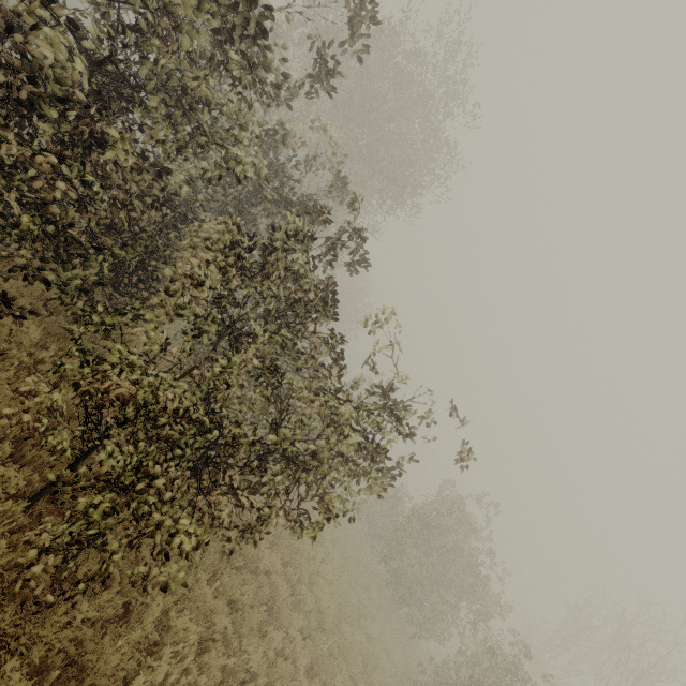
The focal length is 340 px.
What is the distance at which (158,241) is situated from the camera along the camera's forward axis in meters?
6.66

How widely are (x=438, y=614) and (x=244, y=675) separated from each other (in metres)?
13.4

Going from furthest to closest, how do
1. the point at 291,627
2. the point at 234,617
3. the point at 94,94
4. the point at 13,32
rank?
the point at 291,627 → the point at 234,617 → the point at 94,94 → the point at 13,32

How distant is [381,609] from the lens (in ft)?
53.9

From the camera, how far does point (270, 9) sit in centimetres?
375

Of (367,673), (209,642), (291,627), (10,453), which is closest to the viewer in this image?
(10,453)

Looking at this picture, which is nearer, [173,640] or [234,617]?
[173,640]

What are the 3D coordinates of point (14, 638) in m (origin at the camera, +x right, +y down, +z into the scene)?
(-3.45, 3.10, 3.60)

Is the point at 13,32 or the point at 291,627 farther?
the point at 291,627

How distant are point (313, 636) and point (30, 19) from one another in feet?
42.3

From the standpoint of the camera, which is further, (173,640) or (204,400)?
(173,640)

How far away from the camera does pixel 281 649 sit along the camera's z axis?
25.8 ft

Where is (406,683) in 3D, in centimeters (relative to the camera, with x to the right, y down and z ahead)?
(243, 1297, 1307)

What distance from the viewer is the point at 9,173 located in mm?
5133

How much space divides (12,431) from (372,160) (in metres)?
16.5

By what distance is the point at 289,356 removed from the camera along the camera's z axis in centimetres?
541

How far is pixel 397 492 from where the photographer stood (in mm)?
23000

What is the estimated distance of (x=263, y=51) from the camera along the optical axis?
401cm

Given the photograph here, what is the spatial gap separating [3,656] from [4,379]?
3.65m

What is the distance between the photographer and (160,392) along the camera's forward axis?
3.98 metres

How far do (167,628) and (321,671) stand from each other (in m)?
5.09

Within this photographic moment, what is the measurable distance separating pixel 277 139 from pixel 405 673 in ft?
60.7

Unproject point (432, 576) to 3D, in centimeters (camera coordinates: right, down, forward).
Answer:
(433, 1129, 1661)
